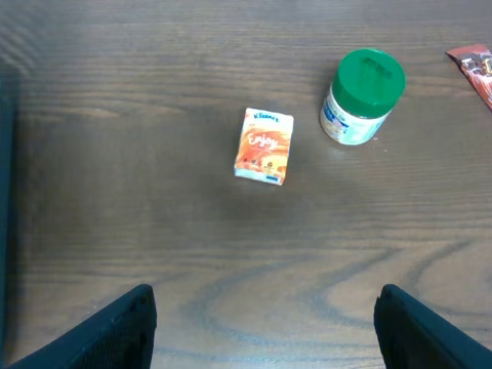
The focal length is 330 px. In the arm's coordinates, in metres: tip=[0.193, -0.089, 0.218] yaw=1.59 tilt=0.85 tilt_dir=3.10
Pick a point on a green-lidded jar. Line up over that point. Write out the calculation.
Green-lidded jar: pixel (367, 87)
Spot straight below the gripper: (243, 316)
Error right in the picture ~ 0.107 m
Error up in the picture ~ 0.198 m
Picture right, in the arm's axes = (cos(yaw), sin(yaw)) = (cos(1.59), sin(1.59)) = (-0.019, 1.000)
Picture up, in the arm's axes = (-sin(yaw), cos(yaw)) = (-1.000, -0.019)
Move = error right * picture right + error up * picture up = 0.107 * (-0.019, 1.000) + 0.198 * (-1.000, -0.019) = (-0.200, 0.103) m
New position = tip + move = (0.193, -0.089) + (-0.200, 0.103) = (-0.007, 0.014) m
Distance to move = sqrt((-0.200)**2 + 0.103**2) = 0.225 m
Lined up before moving (within 0.02 m)? 0.225 >= 0.02, so no
